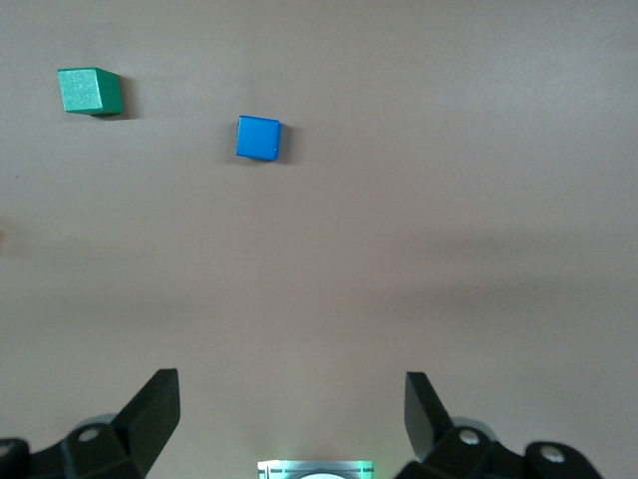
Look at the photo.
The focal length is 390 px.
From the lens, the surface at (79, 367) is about 24.1 in away.
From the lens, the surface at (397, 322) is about 23.3 in away.
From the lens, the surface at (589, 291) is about 22.7 in away.
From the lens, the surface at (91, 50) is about 19.8 in away.
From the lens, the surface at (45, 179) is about 21.4 in away.
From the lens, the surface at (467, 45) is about 19.7 in away.
